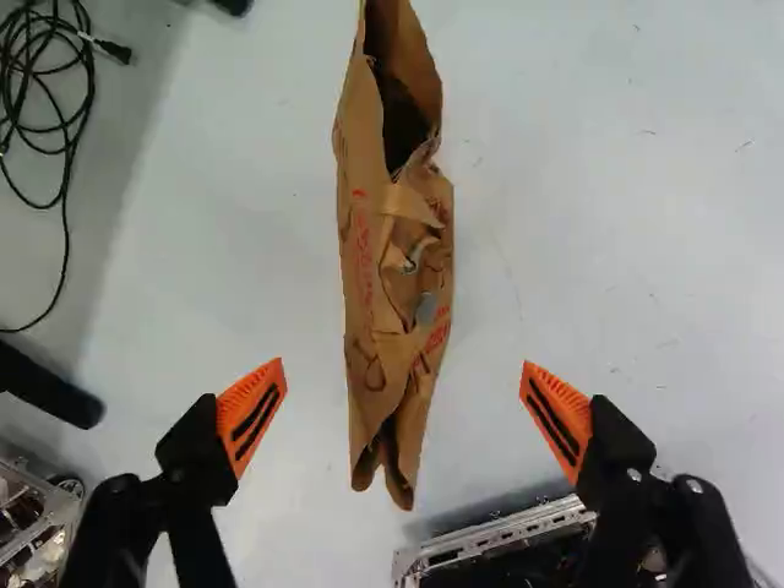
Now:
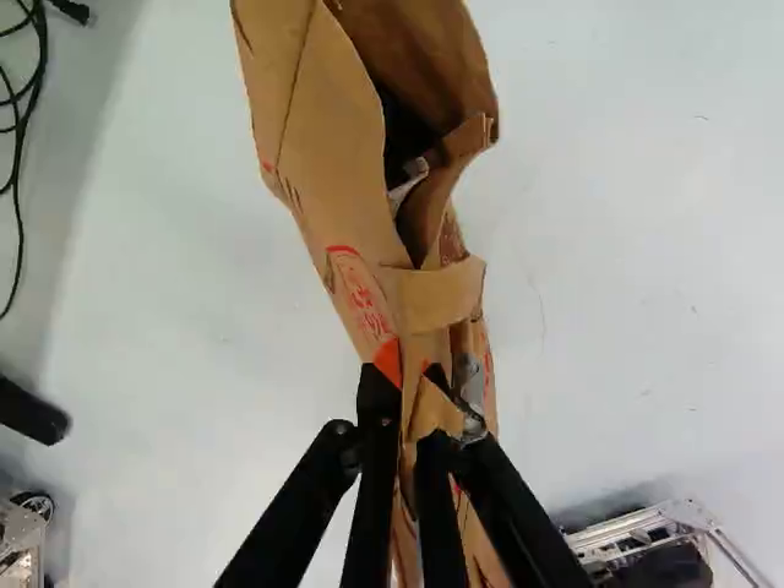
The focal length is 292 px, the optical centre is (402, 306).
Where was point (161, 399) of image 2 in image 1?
[187, 384]
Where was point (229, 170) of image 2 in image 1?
[252, 184]
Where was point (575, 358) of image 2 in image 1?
[550, 340]
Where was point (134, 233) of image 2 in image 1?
[168, 238]
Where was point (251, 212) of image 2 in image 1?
[270, 219]
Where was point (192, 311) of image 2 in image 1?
[218, 305]
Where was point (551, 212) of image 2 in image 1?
[524, 214]
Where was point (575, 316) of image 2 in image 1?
[548, 304]
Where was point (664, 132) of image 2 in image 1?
[617, 145]
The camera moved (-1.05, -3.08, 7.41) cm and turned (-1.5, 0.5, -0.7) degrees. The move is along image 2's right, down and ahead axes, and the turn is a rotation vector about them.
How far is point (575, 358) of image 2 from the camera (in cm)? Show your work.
Match in image 1: (550, 340)
Lens distortion: small
Without the rotation = (550, 340) rotated by (1.5, -0.5, 0.7) degrees = (546, 334)
Disparity in x = 546 - 575 = -29 px
Pixels from centre = 546 - 402 = 144 px
Depth = (focal length * move right - pixels from centre * move ahead) / disparity = (292 * (-1.05) - 144 * 7.41) / (-29) = (-306.6 - 1067.04) / (-29) = -1373.64 / (-29) = 47.4 cm
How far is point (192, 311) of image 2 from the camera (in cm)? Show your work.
Match in image 1: (218, 305)
Lens distortion: small
Without the rotation = (218, 305) rotated by (1.5, -0.5, 0.7) degrees = (214, 295)
Disparity in x = 214 - 192 = 22 px
Pixels from centre = 214 - 402 = -188 px
Depth = (focal length * move right - pixels from centre * move ahead) / disparity = (292 * (-1.05) - (-188) * 7.41) / 22 = (-306.6 - (-1393.08)) / 22 = 1086.48 / 22 = 49.4 cm
